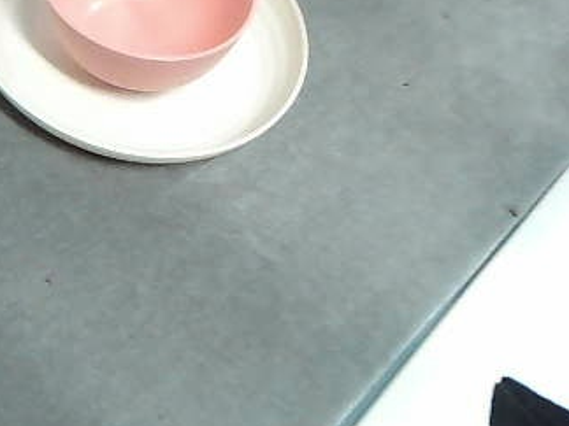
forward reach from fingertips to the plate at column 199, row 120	339 millimetres
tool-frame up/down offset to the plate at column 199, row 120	down 38 millimetres
